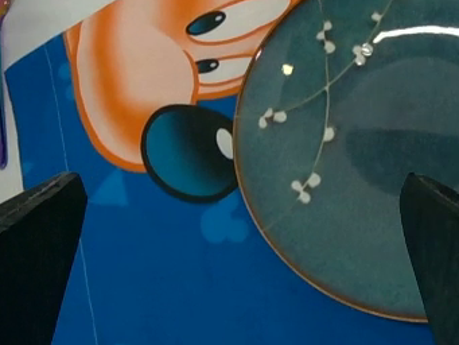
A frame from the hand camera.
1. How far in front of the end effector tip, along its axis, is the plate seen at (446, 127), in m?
About 0.109 metres
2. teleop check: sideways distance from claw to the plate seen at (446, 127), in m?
Right 0.117 metres
